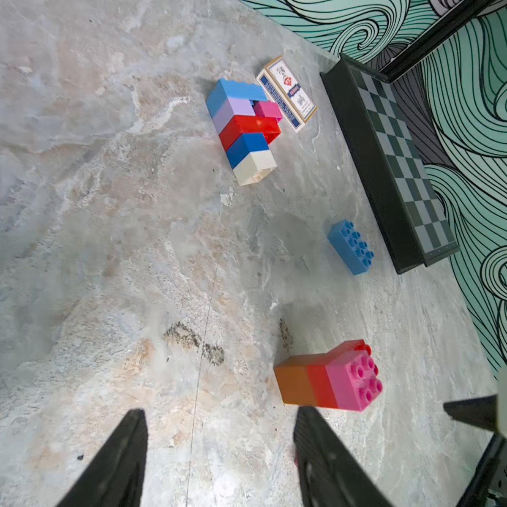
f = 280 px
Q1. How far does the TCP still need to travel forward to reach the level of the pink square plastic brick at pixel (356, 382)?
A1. Roughly 0.085 meters ahead of the tips.

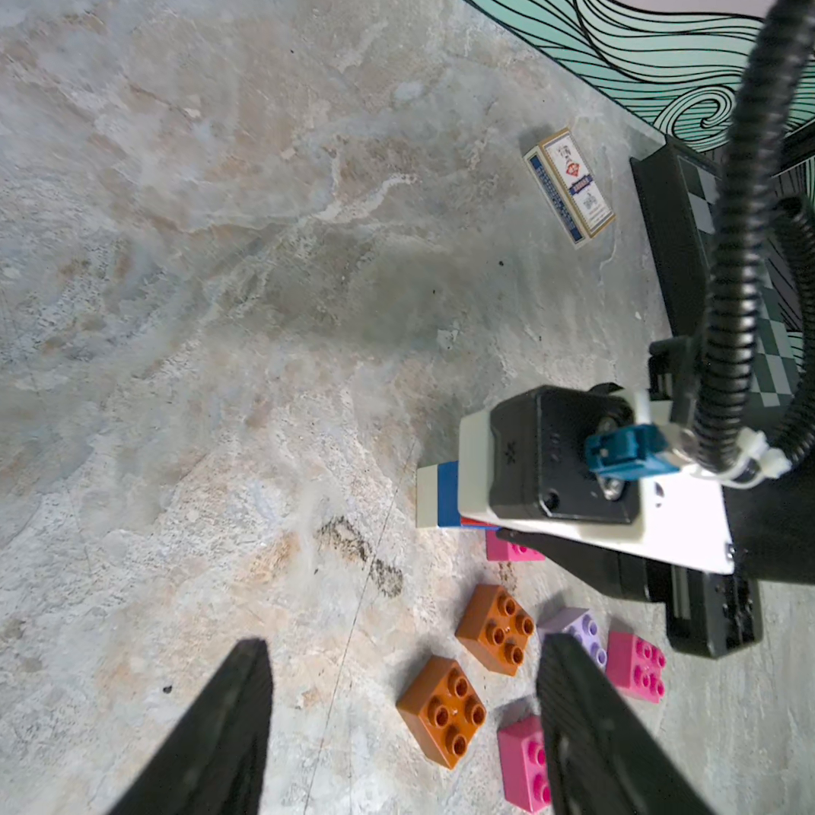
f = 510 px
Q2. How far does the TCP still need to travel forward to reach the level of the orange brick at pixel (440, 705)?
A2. Roughly 0.088 meters ahead of the tips.

